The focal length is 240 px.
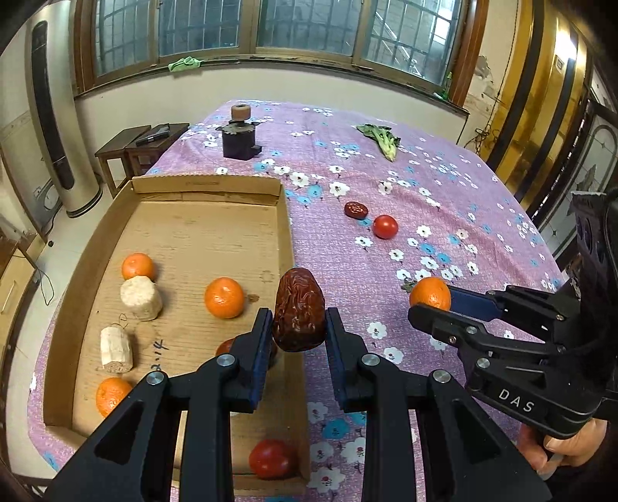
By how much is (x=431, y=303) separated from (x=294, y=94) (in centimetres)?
134.6

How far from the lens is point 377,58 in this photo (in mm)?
1046

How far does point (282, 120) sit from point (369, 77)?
904 mm

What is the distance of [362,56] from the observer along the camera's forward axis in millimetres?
1014

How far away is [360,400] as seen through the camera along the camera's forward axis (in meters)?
0.065

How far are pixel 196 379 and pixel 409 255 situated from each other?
273mm

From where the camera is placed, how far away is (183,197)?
10.90 inches

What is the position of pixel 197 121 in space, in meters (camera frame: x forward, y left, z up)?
(1.222, 0.623, 0.822)

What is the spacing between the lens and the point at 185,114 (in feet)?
3.867

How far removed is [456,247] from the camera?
288 millimetres

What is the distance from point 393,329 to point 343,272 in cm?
8.0

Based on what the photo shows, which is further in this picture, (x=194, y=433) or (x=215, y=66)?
(x=215, y=66)

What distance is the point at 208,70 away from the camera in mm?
983

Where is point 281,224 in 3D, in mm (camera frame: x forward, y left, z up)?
(260, 17, 32)

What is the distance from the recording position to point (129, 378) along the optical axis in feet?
0.448

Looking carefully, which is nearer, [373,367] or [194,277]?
[373,367]

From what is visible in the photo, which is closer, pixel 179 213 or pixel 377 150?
pixel 179 213

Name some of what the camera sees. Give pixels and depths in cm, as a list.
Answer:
- wrinkly red date [297, 311]: 10.8 cm
